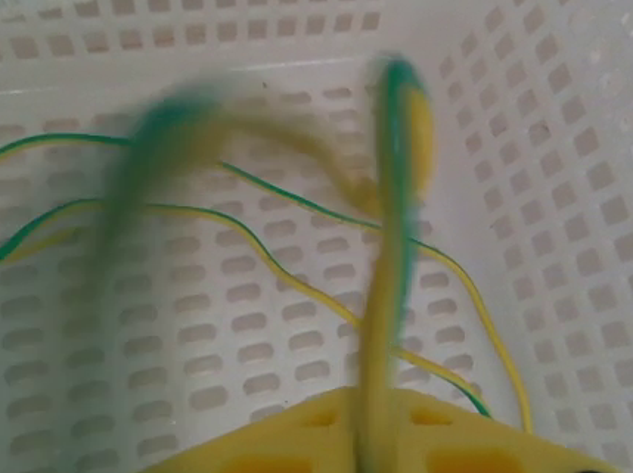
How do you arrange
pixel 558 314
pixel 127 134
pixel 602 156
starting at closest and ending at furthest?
1. pixel 602 156
2. pixel 558 314
3. pixel 127 134

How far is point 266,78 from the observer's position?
0.205 meters

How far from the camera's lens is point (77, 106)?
0.192 m

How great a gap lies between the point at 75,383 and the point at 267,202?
3.02 inches

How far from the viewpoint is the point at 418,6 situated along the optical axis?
198 mm

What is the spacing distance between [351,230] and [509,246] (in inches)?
2.07

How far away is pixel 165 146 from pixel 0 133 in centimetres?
4.9

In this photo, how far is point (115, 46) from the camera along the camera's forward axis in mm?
190

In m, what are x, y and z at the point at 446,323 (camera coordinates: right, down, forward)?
(0.043, 0.029, 0.190)

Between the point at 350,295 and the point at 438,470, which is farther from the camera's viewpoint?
the point at 350,295

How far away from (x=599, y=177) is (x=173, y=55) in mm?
141

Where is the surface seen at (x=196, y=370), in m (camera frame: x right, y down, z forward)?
(-0.035, 0.039, 0.176)

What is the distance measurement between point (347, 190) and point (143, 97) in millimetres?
75

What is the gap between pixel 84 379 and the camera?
0.562 ft

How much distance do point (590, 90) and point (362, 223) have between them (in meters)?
0.083

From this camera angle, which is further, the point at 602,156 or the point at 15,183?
the point at 15,183

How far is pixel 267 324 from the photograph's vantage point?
18.3 centimetres

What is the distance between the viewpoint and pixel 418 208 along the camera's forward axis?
192mm

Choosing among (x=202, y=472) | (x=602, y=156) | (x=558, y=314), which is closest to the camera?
(x=202, y=472)

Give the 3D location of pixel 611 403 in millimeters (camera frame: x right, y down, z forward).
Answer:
(83, 47, 159)

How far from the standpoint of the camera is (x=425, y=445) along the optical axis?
2.81 inches

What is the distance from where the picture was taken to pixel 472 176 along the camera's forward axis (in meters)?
0.198

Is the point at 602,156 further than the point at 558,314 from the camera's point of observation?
No
